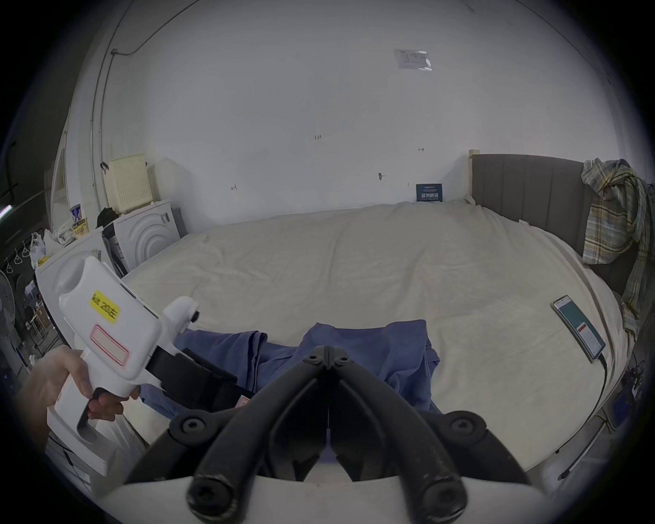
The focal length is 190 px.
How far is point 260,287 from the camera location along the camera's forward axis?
0.430 m

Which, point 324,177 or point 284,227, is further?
point 324,177

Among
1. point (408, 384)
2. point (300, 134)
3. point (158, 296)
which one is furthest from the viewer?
point (300, 134)

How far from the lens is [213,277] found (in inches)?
19.95

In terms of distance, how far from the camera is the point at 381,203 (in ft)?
3.705

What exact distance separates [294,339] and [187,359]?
0.612ft

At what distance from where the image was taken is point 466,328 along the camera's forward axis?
0.238m

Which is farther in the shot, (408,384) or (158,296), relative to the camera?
(158,296)

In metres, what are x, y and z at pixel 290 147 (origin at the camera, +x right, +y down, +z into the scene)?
(-0.228, -0.706, 1.043)

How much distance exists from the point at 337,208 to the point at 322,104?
66.1 centimetres

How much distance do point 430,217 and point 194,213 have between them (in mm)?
1654

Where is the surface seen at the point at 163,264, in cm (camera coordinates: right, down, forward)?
(-77.0, 1.0, 70.1)

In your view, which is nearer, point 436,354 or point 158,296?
point 436,354

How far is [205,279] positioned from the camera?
19.84 inches

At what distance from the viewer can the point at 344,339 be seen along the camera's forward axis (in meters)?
0.240

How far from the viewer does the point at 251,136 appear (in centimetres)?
102.9

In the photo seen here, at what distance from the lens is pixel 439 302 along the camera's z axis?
0.301 metres

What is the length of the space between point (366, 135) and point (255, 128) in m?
0.705

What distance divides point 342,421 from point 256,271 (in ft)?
1.570

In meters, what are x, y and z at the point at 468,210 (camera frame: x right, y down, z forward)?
(0.673, -0.246, 0.743)

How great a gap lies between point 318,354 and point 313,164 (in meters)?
1.173

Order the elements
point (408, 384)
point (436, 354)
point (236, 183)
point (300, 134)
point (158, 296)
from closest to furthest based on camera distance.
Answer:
point (408, 384) < point (436, 354) < point (158, 296) < point (300, 134) < point (236, 183)

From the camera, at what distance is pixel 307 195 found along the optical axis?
1.167m
